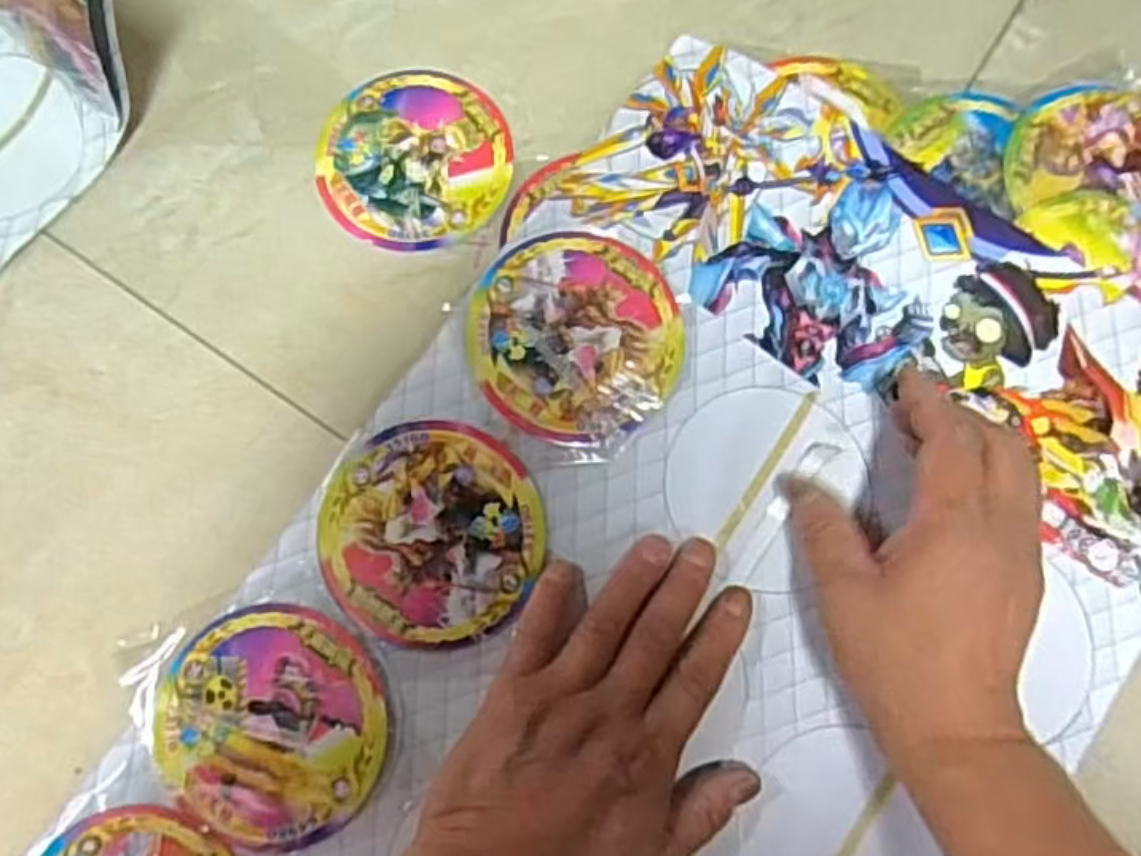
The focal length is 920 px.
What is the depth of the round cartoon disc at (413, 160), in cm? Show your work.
Edge pixels: (314, 158), (515, 158)
Actual span ~ 9.9 cm
Span in pixels = 515 - 314 = 201 px
Distance = focal length * actual span / span in pixels = 920 * 9.9 / 201 = 45.3 cm
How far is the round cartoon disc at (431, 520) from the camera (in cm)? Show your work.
Edge pixels: (316, 534), (547, 534)
Actual span ~ 10.1 cm
Span in pixels = 547 - 316 = 231 px
Distance = focal length * actual span / span in pixels = 920 * 10.1 / 231 = 40.2 cm
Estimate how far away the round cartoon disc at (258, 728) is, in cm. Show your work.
Edge pixels: (272, 603), (272, 853)
Actual span ~ 10.5 cm
Span in pixels = 853 - 603 = 250 px
Distance = focal length * actual span / span in pixels = 920 * 10.5 / 250 = 38.6 cm
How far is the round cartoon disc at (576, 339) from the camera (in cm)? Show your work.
Edge pixels: (465, 339), (686, 339)
Actual span ~ 10.0 cm
Span in pixels = 686 - 465 = 221 px
Distance = focal length * actual span / span in pixels = 920 * 10.0 / 221 = 41.6 cm
